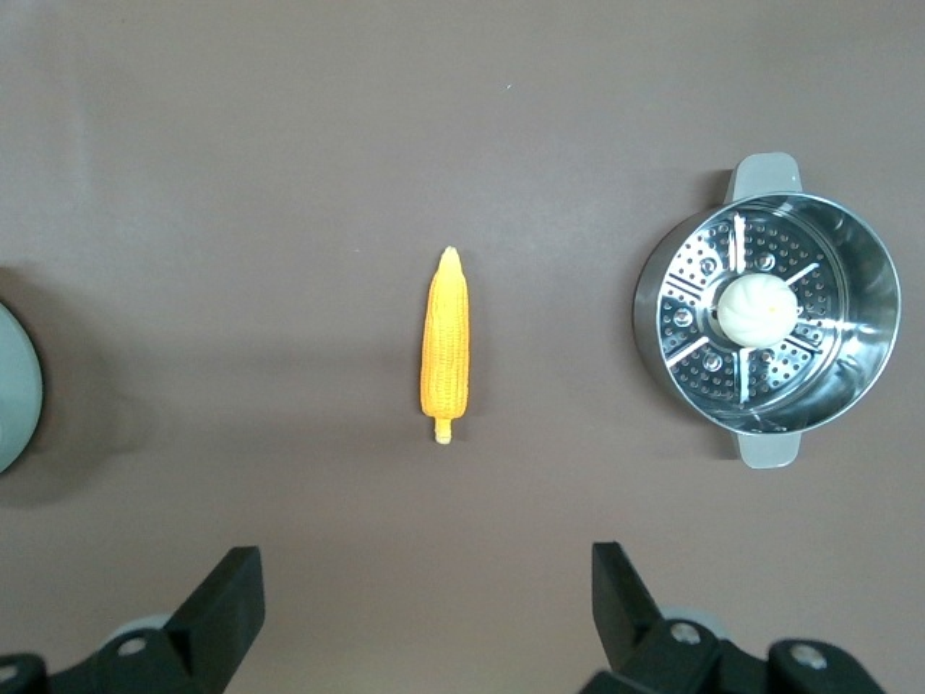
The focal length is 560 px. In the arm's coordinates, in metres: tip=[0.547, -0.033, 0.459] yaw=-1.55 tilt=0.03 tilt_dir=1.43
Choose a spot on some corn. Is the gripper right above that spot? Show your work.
Corn: at (444, 354)
Spot straight below the gripper: (462, 362)
Offset right in the image ≈ -0.018 m
Offset up in the image ≈ 0.008 m
Image right, in the arm's axes = (cos(yaw), sin(yaw)) = (cos(-1.55), sin(-1.55)) = (0.021, -1.000)
Image up, in the arm's axes = (-sin(yaw), cos(yaw)) = (1.000, 0.021)
Move = offset right · image right + offset up · image up = -0.018 · (0.021, -1.000) + 0.008 · (1.000, 0.021) = (0.008, 0.018) m
Goal = tip + move = (0.547, -0.033) + (0.008, 0.018) = (0.555, -0.015) m
Length of the move = √(0.008² + 0.018²) = 0.01970 m
Lined up (within 0.02 m)? 0.01970 < 0.02, so yes
